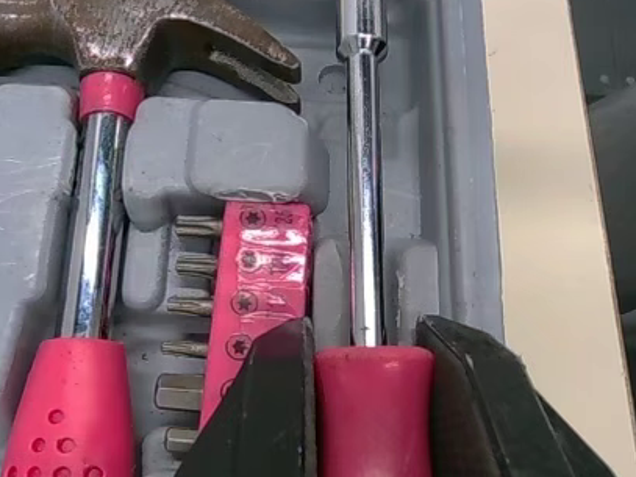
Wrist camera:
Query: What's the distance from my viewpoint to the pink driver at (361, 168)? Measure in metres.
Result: Depth: 0.109 m.
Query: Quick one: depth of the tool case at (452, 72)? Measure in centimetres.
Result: 12.3 cm from the camera.
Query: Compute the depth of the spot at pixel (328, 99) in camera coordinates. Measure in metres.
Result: 0.134 m or so.
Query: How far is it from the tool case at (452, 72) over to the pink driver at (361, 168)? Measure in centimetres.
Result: 3.1 cm or so.
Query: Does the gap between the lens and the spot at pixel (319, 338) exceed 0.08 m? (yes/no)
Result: Yes.
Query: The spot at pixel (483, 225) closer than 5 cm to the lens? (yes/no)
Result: No.
